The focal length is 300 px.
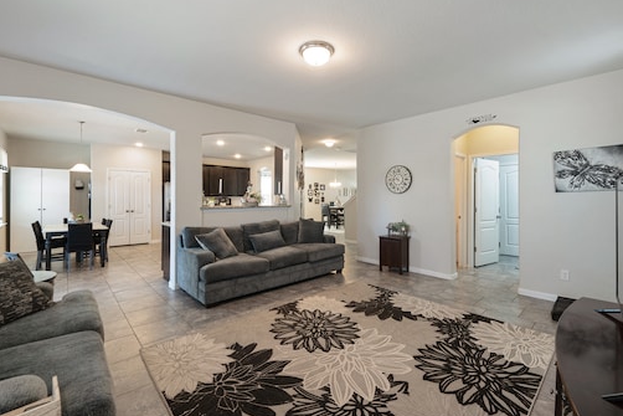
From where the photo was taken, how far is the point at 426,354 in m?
2.57

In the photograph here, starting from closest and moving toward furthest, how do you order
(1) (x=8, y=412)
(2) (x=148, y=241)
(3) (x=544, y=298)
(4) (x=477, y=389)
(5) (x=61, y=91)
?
(1) (x=8, y=412), (4) (x=477, y=389), (5) (x=61, y=91), (3) (x=544, y=298), (2) (x=148, y=241)

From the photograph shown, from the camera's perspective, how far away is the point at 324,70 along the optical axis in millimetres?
3189

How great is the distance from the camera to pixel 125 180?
26.2ft

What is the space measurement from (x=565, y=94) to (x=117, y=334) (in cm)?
574

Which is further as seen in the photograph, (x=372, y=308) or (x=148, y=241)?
(x=148, y=241)

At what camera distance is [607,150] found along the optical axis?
3.35m

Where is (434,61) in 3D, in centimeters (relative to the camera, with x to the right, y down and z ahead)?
(129, -153, 296)

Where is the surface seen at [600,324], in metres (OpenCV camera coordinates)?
(1.34, 0.53, 1.39)

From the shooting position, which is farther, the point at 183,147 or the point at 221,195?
the point at 221,195

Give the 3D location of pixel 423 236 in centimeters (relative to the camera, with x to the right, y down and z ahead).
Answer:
(195, 47, 516)

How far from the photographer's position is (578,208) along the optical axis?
142 inches

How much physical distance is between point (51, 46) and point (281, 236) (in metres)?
3.59

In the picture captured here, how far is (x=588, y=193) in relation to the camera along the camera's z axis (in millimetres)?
3525

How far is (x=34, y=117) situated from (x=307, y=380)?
20.8ft

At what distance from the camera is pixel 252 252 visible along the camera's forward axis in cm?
467

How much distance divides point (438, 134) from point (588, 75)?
6.25 feet

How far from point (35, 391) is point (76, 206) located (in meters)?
8.24

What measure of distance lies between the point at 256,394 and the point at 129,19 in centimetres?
295

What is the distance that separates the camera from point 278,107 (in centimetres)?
460

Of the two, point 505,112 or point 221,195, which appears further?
point 221,195

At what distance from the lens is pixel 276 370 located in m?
2.38

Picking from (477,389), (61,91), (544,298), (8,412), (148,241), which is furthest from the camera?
(148,241)
